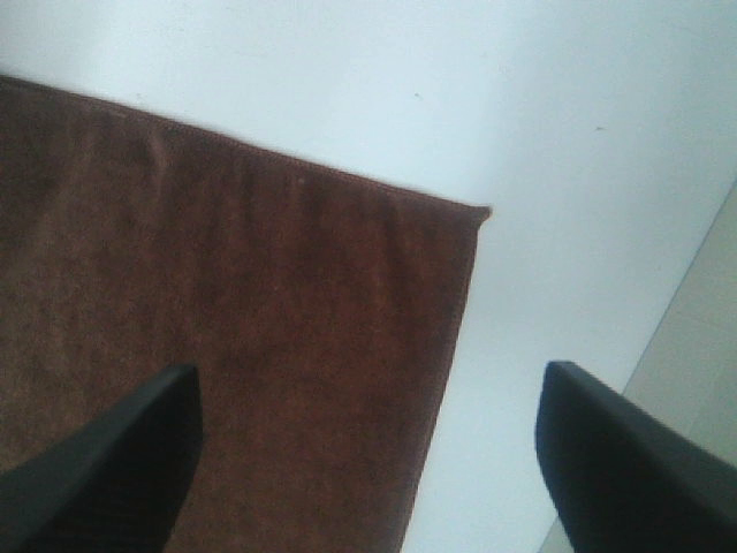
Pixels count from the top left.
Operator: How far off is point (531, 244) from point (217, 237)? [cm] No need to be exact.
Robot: approximately 16cm
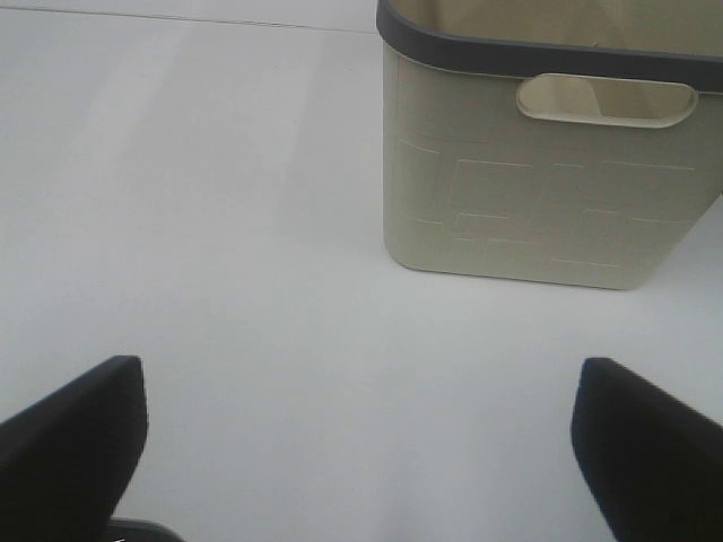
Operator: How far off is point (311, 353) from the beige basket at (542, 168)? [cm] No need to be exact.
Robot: approximately 20cm
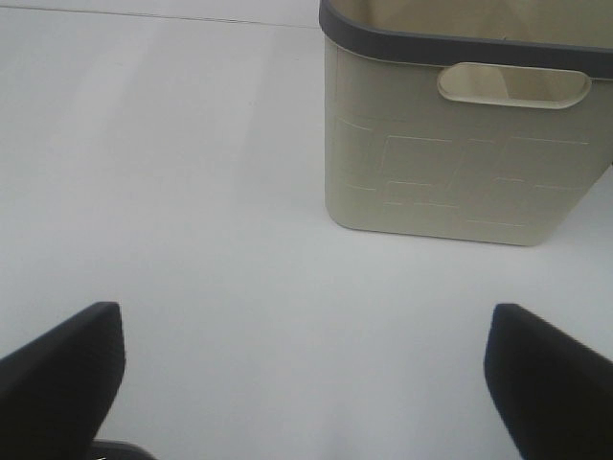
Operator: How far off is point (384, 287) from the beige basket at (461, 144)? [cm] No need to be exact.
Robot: approximately 14cm
